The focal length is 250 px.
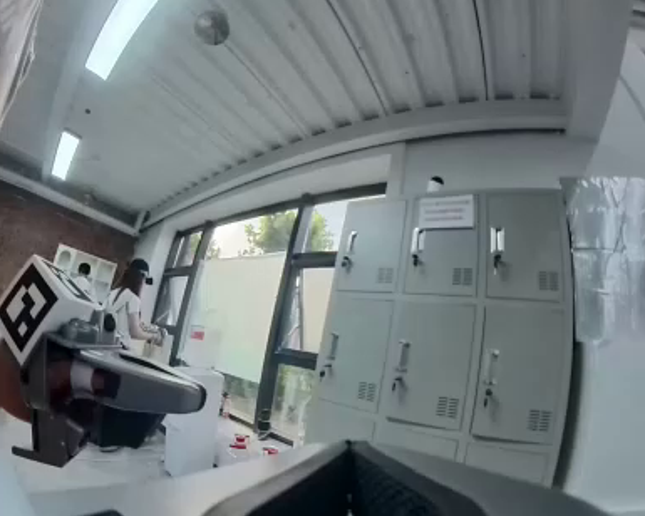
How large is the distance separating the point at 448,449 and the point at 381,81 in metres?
2.151

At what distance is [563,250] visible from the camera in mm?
639

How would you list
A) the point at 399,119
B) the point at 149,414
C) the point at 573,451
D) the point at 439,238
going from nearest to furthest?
the point at 149,414 → the point at 573,451 → the point at 439,238 → the point at 399,119

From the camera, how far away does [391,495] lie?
0.199 ft

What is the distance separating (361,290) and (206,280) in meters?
2.653

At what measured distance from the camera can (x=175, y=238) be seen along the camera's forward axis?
13.335 ft

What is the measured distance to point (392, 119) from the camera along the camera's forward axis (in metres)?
1.860

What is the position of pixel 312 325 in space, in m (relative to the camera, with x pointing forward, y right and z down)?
(1.984, -0.088, 0.540)

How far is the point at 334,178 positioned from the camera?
7.537 feet

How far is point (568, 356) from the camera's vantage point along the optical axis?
50.4 centimetres

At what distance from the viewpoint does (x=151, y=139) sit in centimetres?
255.4

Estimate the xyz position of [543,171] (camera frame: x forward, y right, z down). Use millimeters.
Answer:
(1205, 1290, -595)

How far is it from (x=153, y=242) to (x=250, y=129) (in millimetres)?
2755

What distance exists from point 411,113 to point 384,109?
0.207 metres

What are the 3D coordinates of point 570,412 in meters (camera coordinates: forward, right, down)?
(0.445, 0.739, 0.424)

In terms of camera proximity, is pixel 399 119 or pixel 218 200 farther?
pixel 218 200

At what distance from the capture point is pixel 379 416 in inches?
29.00

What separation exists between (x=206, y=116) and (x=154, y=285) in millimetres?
2756

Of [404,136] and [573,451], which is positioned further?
[404,136]

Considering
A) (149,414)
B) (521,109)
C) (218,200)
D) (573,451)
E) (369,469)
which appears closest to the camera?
(369,469)

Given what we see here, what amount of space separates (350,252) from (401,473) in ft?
3.409

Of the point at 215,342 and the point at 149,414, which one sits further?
the point at 215,342

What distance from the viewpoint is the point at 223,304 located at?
271.9cm
